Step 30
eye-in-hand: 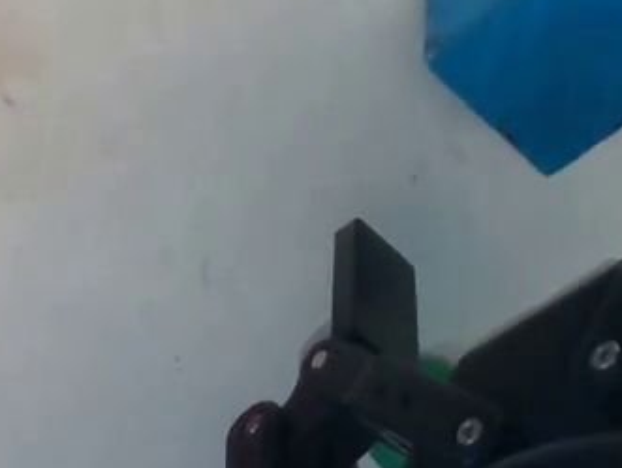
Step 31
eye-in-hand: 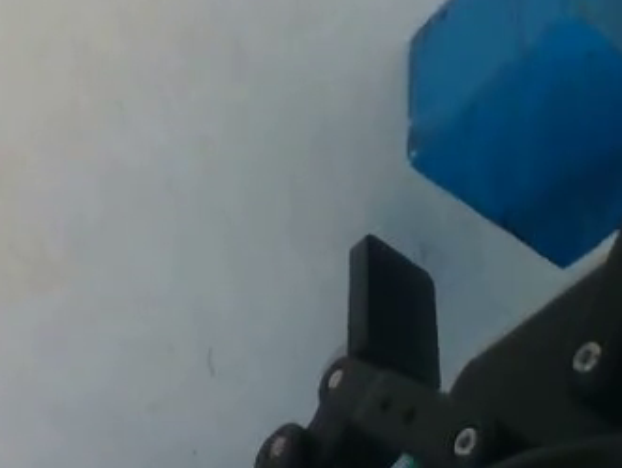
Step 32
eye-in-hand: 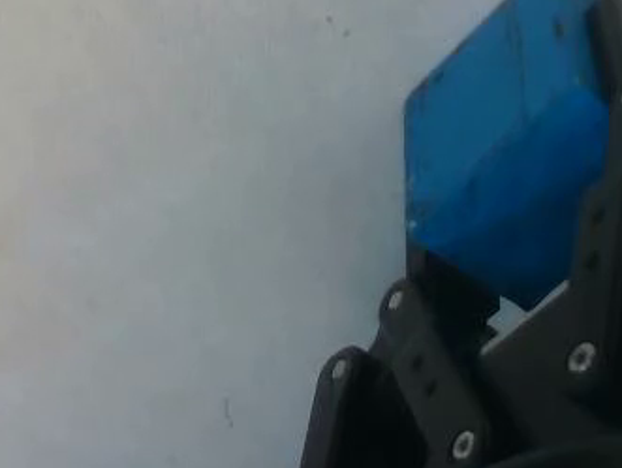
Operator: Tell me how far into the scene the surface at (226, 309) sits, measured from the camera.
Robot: Approximately 32.4 cm
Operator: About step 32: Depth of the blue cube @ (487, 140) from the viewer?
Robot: Approximately 23.3 cm
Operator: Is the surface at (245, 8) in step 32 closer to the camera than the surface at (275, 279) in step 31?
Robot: Yep
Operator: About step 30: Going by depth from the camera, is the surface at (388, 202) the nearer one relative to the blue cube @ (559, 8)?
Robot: Nope
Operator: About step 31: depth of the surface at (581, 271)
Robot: Approximately 32.6 cm
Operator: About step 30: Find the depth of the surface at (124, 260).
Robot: Approximately 39.3 cm
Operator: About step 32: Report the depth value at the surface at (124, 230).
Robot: Approximately 30.5 cm
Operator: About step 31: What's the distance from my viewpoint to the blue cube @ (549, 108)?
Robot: Approximately 22.8 cm
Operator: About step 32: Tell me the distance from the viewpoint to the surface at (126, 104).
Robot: Approximately 27.8 cm
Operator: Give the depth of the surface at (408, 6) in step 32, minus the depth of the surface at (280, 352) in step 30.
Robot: -16.1 cm
